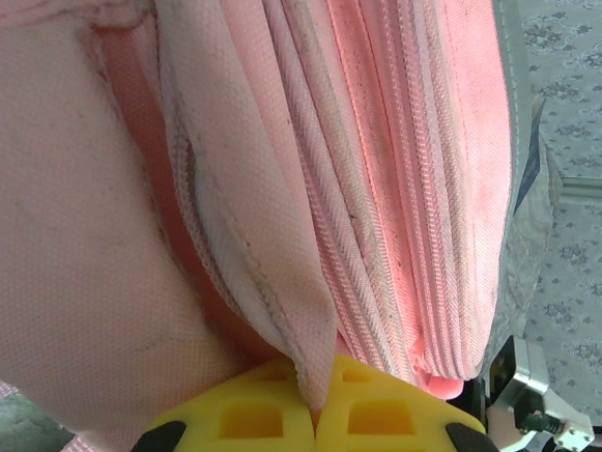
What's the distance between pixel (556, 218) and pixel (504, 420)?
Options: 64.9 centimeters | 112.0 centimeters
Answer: 64.9 centimeters
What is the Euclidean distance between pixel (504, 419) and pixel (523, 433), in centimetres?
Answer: 1.6 centimeters
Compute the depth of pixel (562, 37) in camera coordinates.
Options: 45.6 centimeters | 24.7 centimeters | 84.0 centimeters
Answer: 45.6 centimeters
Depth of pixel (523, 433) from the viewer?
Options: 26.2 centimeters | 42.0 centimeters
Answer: 26.2 centimeters
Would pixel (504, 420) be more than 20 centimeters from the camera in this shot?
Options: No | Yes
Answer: Yes
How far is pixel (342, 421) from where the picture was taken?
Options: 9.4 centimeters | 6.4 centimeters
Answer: 6.4 centimeters
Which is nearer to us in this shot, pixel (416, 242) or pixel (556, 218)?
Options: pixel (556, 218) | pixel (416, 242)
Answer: pixel (416, 242)
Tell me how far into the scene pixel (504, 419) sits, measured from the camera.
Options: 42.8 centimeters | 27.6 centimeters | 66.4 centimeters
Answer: 27.6 centimeters
